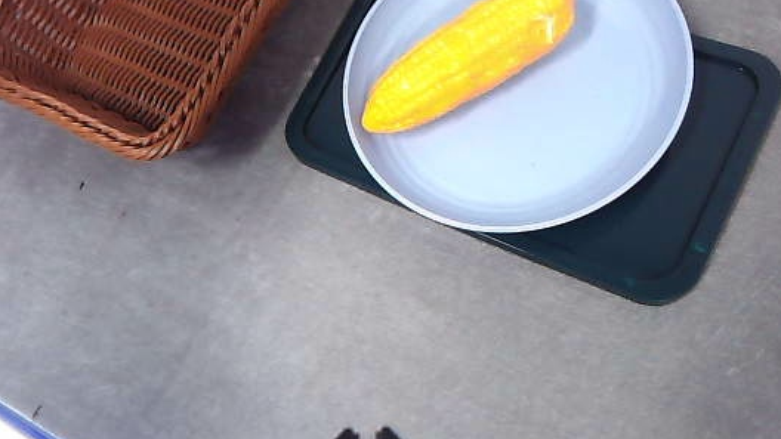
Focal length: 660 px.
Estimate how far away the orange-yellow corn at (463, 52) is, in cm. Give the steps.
Actual span ≈ 4.4 cm
Edge pixels: (445, 24), (487, 89)
Apparent span = √((487 - 445)² + (89 - 24)²) = 77 px
Depth = focal length · actual span / apparent span = 660 · 4.4 / 77 = 37.7 cm
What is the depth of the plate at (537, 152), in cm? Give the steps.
Actual span ≈ 19.7 cm
Edge pixels: (343, 83), (691, 83)
Apparent span = 691 - 343 = 348 px
Depth = focal length · actual span / apparent span = 660 · 19.7 / 348 = 37.4 cm
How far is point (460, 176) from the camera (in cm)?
40.6
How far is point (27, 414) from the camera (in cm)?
43.3
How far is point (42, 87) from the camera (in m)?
0.455
